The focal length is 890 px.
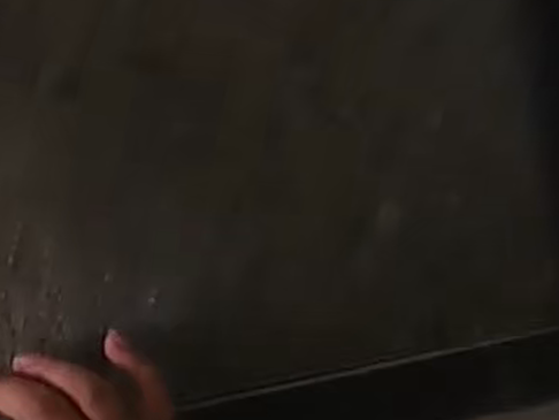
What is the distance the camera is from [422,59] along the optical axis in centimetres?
53.1

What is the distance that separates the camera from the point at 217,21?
0.505m

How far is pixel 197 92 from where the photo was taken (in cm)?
50.6

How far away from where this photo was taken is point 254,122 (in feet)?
1.686

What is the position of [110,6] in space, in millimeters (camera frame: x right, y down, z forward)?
(-95, -115, 488)

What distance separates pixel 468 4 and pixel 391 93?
0.071m

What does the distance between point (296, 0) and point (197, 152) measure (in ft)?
0.347

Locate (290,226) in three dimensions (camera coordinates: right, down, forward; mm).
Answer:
(6, 9, 522)

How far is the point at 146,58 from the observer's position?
1.629ft

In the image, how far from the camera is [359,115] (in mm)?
528

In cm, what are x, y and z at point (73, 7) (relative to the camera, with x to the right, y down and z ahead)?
(-11.6, -11.4, 48.3)

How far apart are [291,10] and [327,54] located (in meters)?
0.033

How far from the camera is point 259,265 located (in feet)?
1.700

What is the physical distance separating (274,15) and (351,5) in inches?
1.88

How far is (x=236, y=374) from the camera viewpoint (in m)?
0.513

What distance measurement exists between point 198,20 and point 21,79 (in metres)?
0.106

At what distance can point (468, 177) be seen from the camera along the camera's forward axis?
1.816 ft

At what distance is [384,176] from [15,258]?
21.9 centimetres
